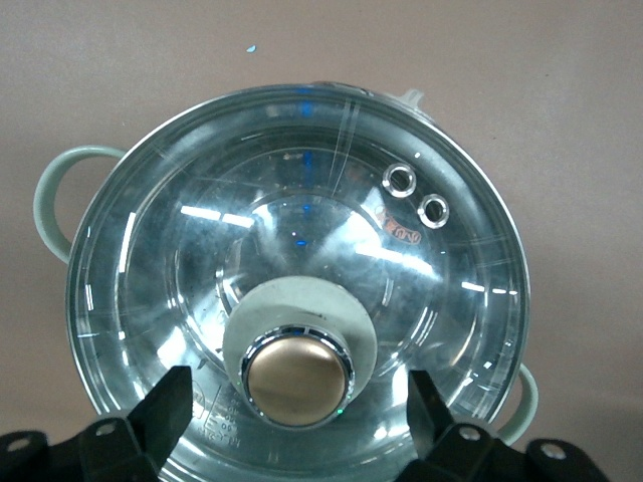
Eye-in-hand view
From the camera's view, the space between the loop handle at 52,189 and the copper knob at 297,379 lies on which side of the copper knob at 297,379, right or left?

left

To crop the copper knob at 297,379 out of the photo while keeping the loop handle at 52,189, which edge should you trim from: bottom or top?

bottom

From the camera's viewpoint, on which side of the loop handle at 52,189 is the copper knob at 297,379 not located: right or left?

left

